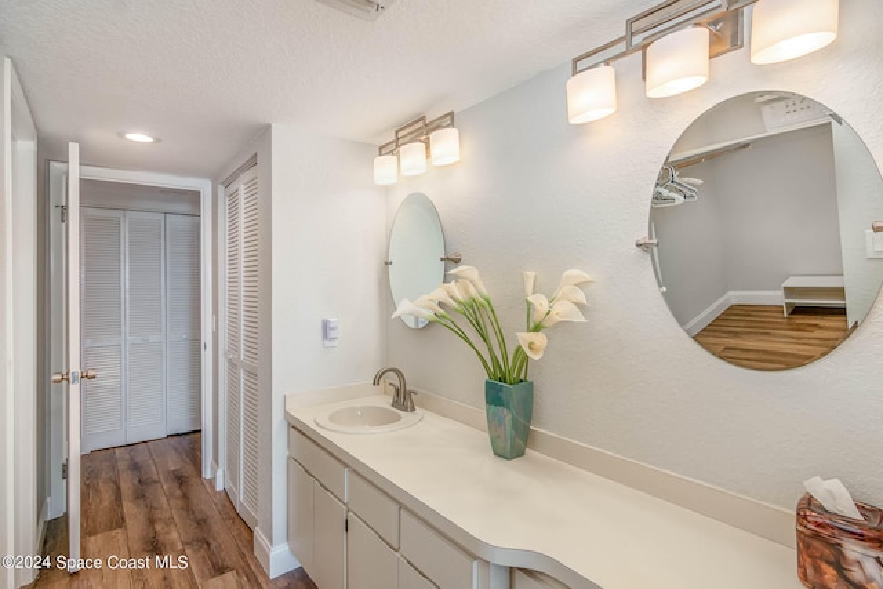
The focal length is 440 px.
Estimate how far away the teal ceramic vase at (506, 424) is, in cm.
149.5
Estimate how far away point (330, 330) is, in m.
2.182
